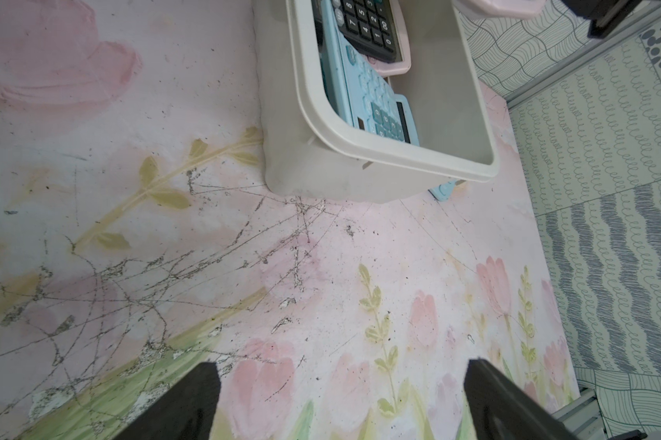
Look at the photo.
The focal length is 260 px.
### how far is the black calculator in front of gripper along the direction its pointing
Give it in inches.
~11.2 in.

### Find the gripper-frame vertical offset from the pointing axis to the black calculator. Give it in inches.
5.9 in up.

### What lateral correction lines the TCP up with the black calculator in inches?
0.9 in right.

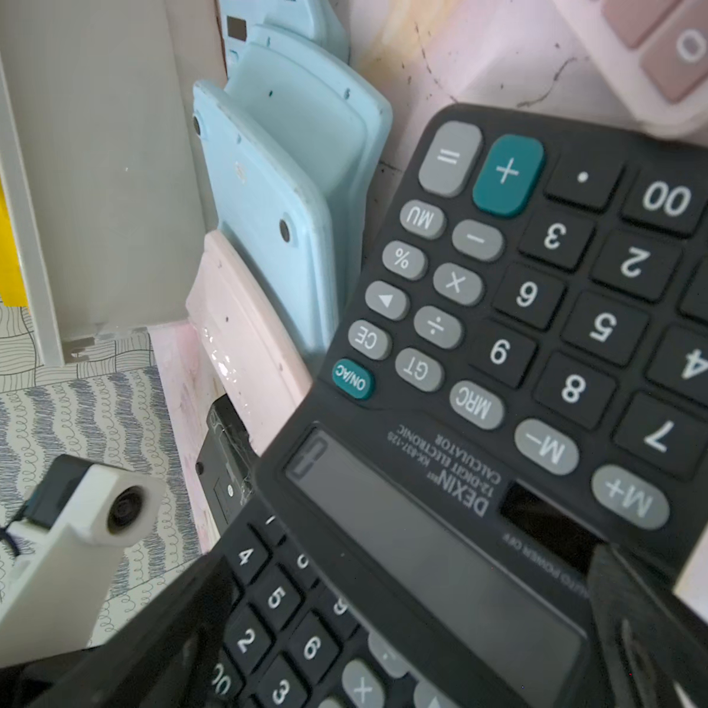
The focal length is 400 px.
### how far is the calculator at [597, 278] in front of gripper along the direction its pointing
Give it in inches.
~1.7 in.

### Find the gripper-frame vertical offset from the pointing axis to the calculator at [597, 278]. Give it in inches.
2.2 in up.

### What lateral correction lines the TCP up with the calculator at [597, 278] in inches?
2.0 in right.

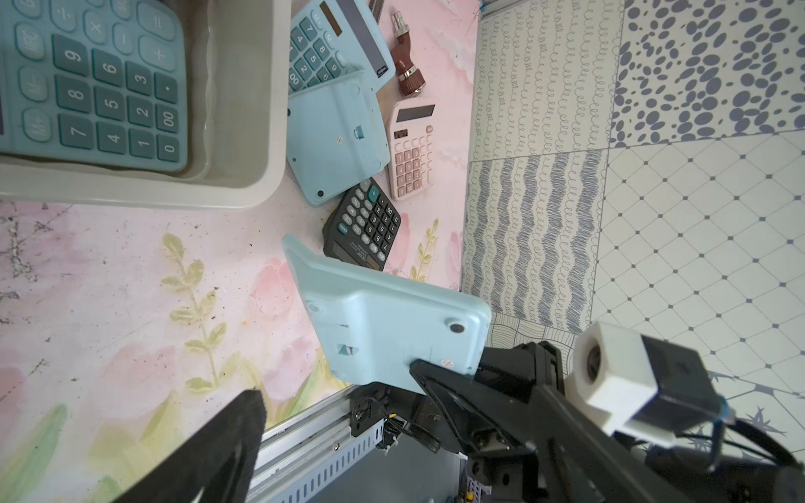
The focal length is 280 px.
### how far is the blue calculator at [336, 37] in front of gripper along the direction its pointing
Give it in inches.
~13.7 in.

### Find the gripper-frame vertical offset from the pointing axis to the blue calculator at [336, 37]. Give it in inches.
5.6 in up.

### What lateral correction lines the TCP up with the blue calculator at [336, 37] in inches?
2.9 in left.

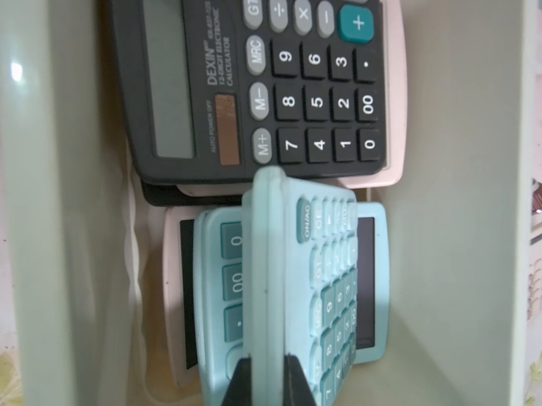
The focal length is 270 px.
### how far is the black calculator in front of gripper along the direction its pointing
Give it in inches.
~3.4 in.

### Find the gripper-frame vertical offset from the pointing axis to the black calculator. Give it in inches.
3.6 in up.

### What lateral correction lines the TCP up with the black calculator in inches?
0.3 in left.

